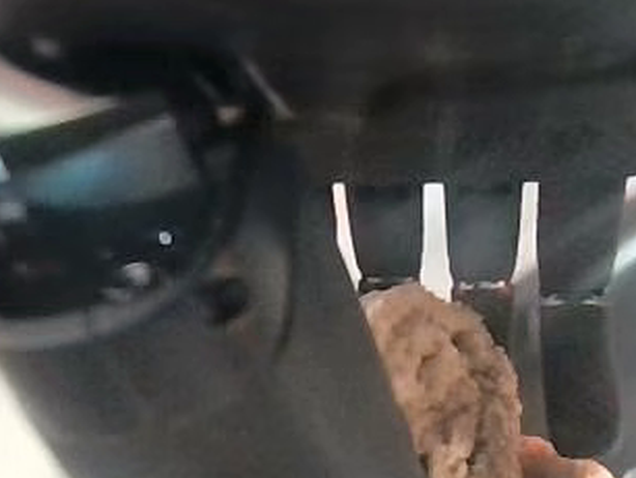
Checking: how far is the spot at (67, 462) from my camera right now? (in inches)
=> approximately 2.3 in
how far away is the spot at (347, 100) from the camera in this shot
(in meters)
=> approximately 0.058 m
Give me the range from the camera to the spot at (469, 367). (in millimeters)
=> approximately 100 mm
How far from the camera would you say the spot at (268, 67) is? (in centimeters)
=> approximately 5.5 cm
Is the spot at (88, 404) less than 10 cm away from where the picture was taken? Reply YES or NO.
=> YES
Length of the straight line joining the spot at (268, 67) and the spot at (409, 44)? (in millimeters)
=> approximately 12 mm
